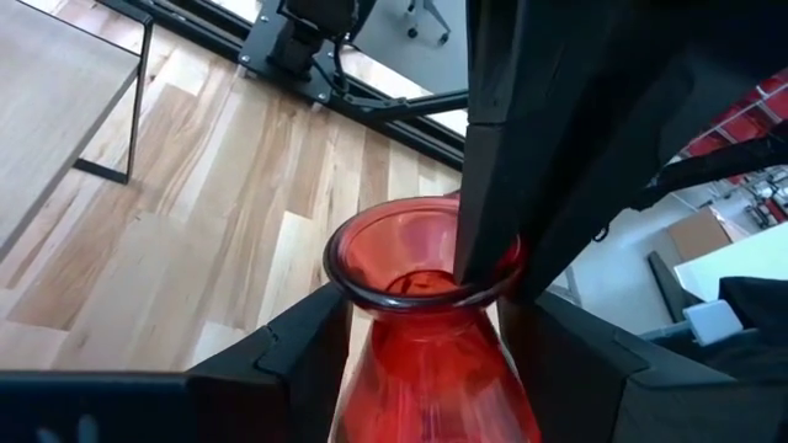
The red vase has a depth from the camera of 8.5 cm.
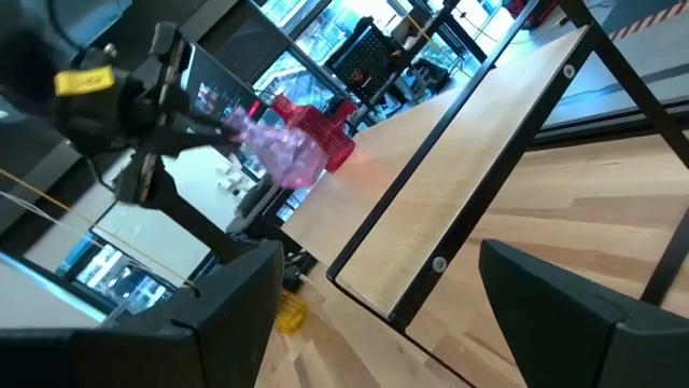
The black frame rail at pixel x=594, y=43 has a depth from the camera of 21.1 cm.
